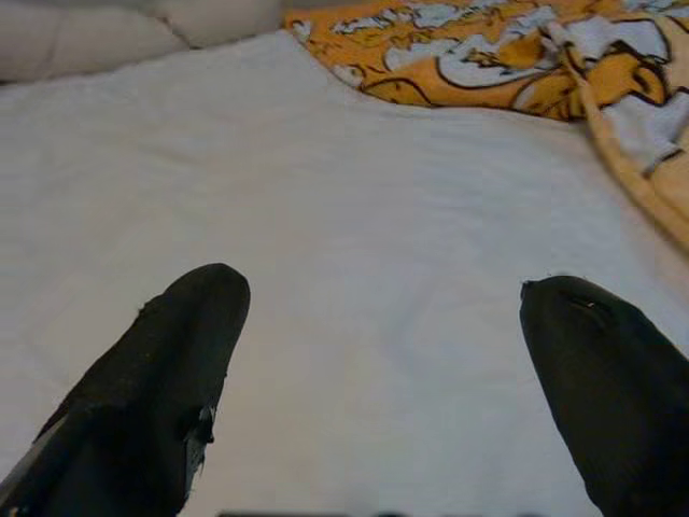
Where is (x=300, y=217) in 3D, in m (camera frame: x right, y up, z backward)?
(-0.049, 0.044, -0.446)

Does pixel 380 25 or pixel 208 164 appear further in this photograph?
pixel 380 25

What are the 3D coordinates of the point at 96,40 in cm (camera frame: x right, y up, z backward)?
(-53.7, 47.0, -92.8)

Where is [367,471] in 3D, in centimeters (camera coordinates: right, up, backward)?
(1.1, -12.0, -25.2)

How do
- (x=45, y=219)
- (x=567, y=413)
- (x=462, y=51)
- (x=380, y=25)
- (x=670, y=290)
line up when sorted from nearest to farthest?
(x=567, y=413) < (x=670, y=290) < (x=45, y=219) < (x=462, y=51) < (x=380, y=25)

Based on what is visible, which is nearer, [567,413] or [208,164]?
[567,413]

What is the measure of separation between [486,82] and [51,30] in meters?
0.893

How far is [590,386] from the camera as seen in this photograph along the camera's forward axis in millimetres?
75

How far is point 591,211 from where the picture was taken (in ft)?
1.329

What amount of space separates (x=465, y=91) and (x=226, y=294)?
579 mm

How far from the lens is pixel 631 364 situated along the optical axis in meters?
0.068

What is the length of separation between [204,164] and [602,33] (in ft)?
1.608

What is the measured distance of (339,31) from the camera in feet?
3.016

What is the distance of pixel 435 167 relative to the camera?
490 millimetres

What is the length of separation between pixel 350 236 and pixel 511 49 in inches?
16.25

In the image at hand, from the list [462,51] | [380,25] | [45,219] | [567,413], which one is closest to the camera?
[567,413]

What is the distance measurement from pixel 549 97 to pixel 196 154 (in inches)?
17.88

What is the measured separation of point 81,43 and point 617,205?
41.11 inches

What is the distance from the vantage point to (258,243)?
0.418 meters

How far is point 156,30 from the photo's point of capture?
3.185ft

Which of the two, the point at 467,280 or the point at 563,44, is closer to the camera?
the point at 467,280

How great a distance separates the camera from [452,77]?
604 mm

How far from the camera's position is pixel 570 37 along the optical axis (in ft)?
1.694
